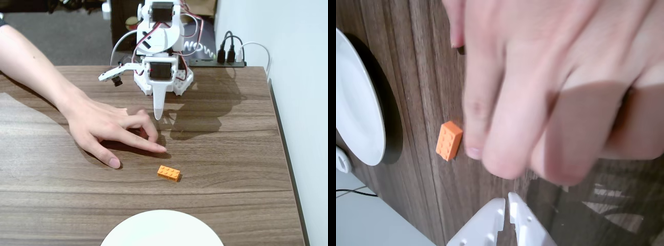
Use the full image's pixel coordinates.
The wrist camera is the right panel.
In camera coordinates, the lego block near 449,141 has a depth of 16 cm.
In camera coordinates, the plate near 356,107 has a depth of 27 cm.
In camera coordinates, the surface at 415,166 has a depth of 24 cm.
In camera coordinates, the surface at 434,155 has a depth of 20 cm.
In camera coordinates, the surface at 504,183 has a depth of 15 cm.
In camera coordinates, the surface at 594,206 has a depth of 11 cm.
